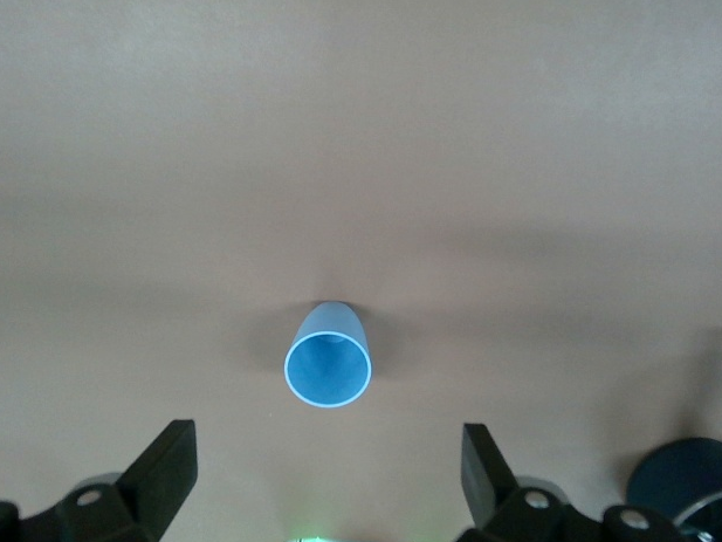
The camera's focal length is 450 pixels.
distance from the point at <291, 87> to the point at <637, 475> in mm? Just the number. Answer: 615
For this image, is the point at <597, 495> less than 1000 mm away from the camera? Yes or no? Answer: yes
how far apart the point at <97, 131> and the point at <98, 219>
(in mm) Just the number. Answer: 90
Can you tell me whether the point at <306, 357> or the point at <637, 475> is closer to the camera? Answer: point at <306, 357>
